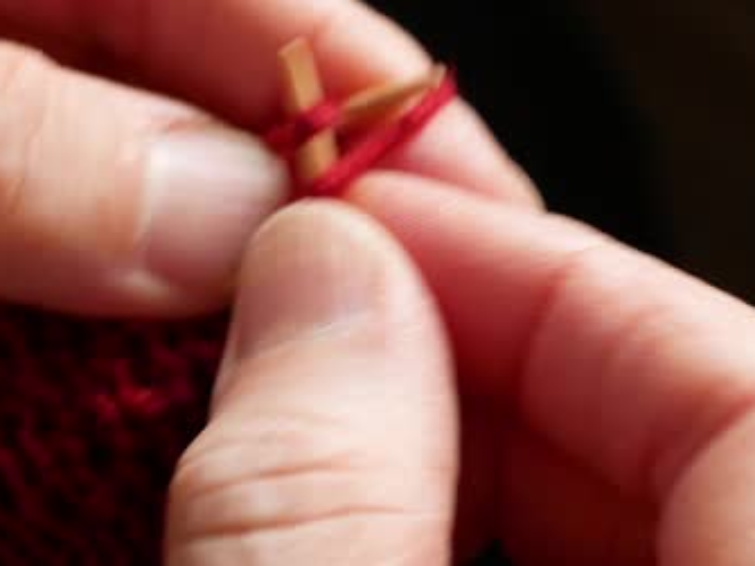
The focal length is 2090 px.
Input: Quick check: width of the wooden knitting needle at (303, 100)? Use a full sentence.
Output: To grasp the wooden knitting needle at (303, 100), the gripper must open about 3mm.
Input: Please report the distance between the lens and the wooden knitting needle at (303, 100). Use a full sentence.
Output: The wooden knitting needle at (303, 100) sits 182mm from the camera.
